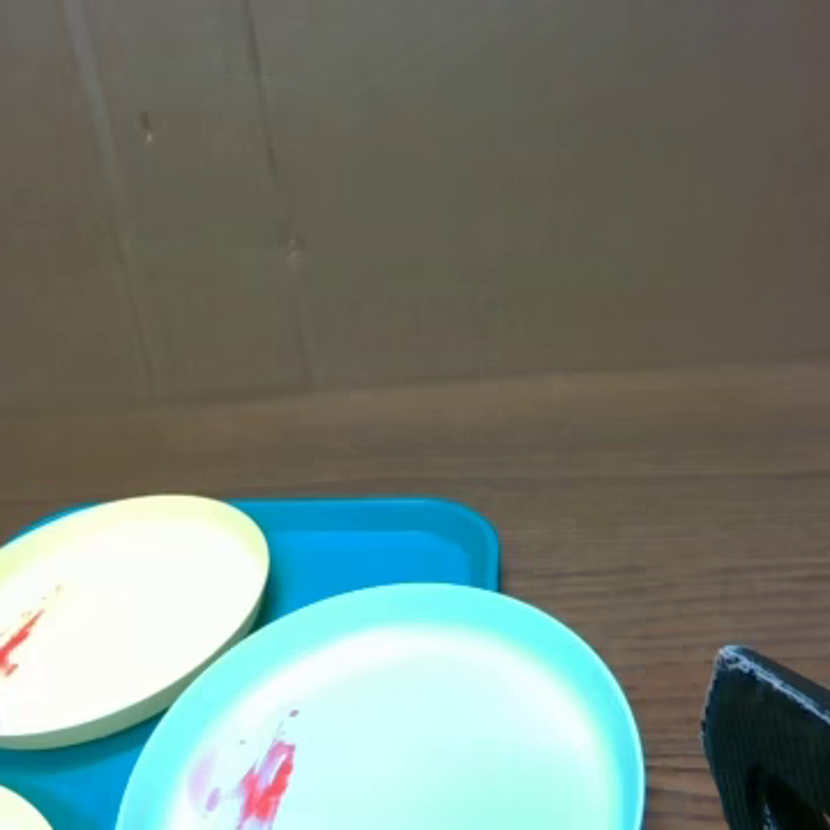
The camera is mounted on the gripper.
Before grasping the plate at (413, 711), what lateral and vertical alignment move is needed?
(a) left by 2.8cm and down by 16.6cm
(b) right by 2.8cm and down by 16.6cm
(c) left by 2.8cm and up by 16.6cm
(d) right by 2.8cm and up by 16.6cm
=> b
From the tips of the fingers, how far forward along the approach axis is the plate at (413, 711)?
(a) 15.5cm
(b) 9.0cm
=> a
How far is it from the fingertips to the turquoise tray at (346, 542)?
(a) 16.0cm
(b) 33.7cm
=> b
